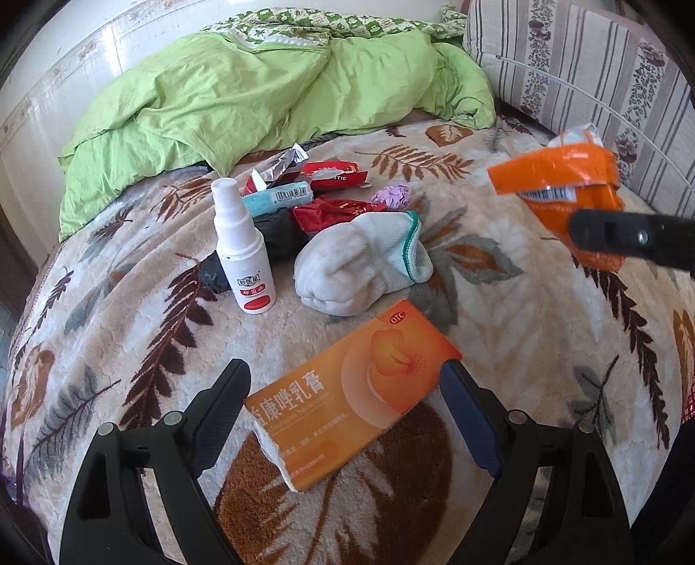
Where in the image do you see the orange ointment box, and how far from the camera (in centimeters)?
(347,391), 11.0 cm
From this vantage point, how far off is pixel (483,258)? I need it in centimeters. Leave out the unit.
19.4
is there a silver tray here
No.
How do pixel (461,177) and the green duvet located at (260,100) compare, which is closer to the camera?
pixel (461,177)
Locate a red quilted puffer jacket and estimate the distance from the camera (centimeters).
Not visible.
